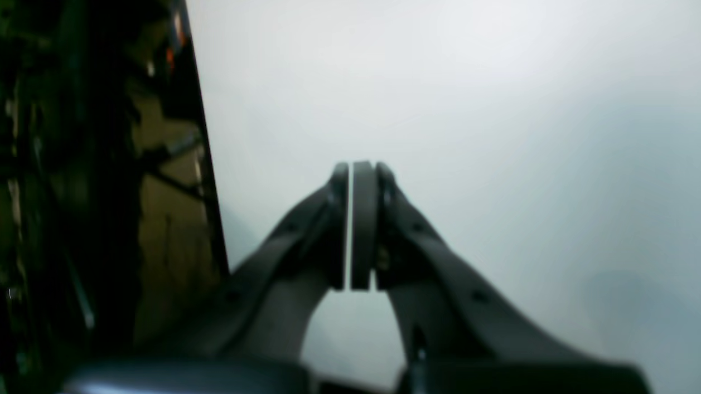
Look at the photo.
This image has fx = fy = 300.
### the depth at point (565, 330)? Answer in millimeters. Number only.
157

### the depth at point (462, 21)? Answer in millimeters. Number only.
189

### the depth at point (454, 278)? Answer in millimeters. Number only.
67

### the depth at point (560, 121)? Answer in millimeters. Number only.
157

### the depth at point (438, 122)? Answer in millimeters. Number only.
201

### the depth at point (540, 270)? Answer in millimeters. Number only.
164

